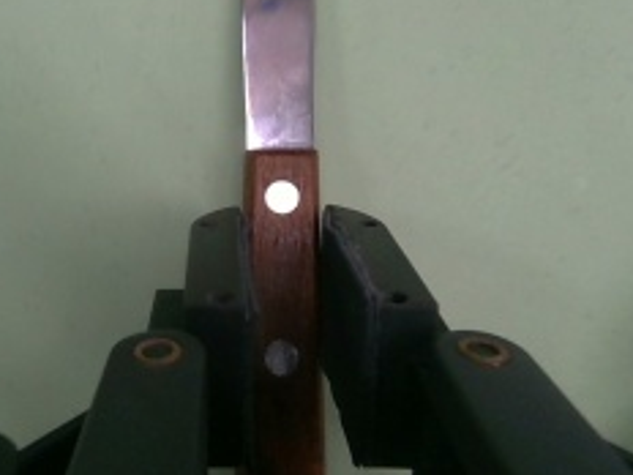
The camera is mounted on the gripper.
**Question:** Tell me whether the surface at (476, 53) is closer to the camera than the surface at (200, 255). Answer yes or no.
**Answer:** no

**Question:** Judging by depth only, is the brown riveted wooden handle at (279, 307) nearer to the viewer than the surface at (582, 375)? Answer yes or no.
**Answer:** yes

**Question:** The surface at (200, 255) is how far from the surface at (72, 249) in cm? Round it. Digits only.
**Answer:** 5

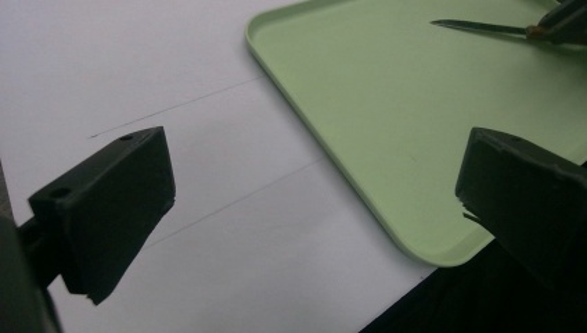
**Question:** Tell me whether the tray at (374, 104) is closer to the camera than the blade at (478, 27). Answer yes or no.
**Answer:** yes

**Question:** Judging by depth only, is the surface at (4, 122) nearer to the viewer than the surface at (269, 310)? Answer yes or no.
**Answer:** no

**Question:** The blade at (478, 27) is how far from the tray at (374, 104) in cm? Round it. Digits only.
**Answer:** 19

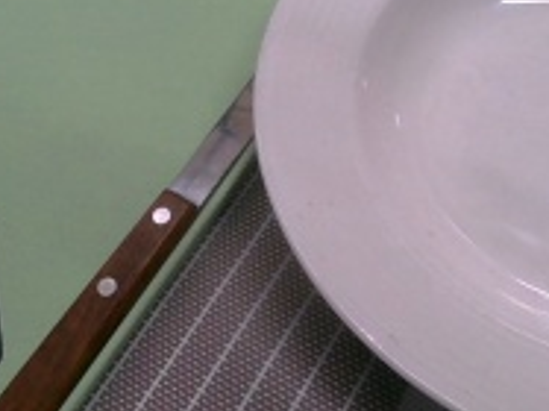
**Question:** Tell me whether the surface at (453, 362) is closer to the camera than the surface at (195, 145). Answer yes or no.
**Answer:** yes

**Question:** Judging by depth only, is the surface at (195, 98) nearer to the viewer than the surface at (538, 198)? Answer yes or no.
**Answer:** no

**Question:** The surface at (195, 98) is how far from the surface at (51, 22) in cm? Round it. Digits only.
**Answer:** 7

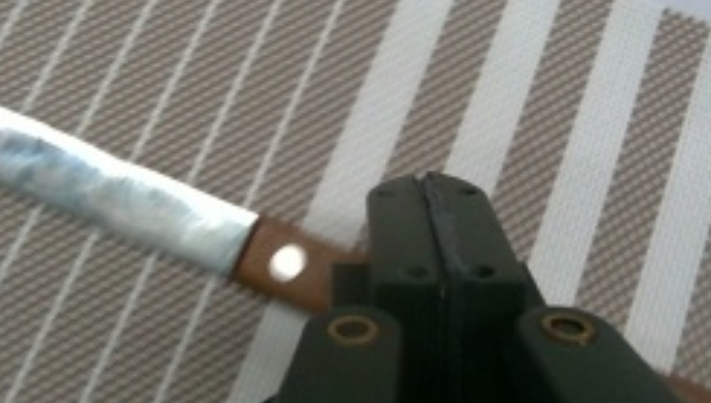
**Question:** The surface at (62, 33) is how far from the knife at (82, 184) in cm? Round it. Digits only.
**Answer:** 3

